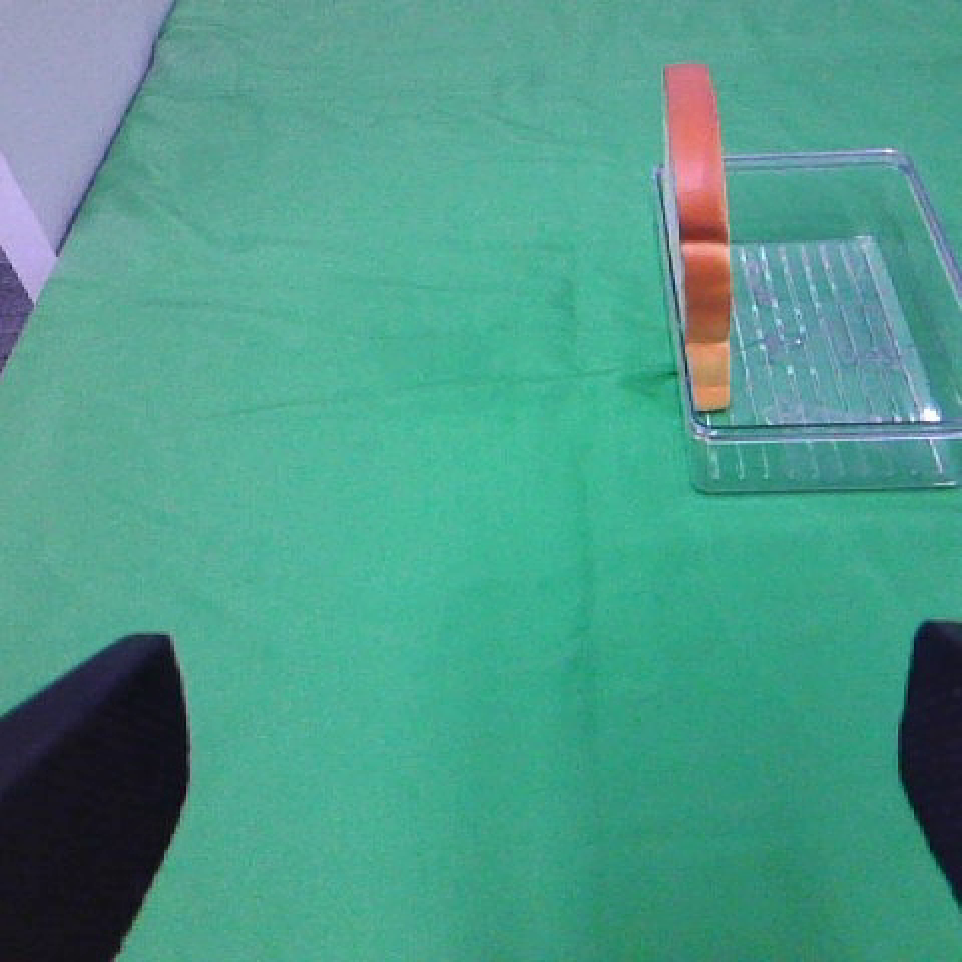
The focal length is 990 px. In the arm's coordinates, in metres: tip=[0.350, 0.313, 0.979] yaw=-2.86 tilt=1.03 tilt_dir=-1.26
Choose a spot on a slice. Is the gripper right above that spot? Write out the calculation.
Slice: at (694, 145)
Where the gripper would land: below the picture
Error right in the picture ≈ 0.058 m
Error up in the picture ≈ 0.288 m
Picture right, in the arm's axes = (cos(yaw), sin(yaw)) = (cos(-2.86), sin(-2.86)) = (-0.961, -0.278)
Picture up, in the arm's axes = (-sin(yaw), cos(yaw)) = (0.278, -0.961)
Move = error right × picture right + error up × picture up = 0.058 × (-0.961, -0.278) + 0.288 × (0.278, -0.961) = (0.024, -0.293) m
New position = tip + move = (0.350, 0.313) + (0.024, -0.293) = (0.374, 0.020) m
Length of the move = √(0.024² + (-0.293)²) = 0.294 m
Lined up (within 0.02 m)? 0.294 ≥ 0.02, so no
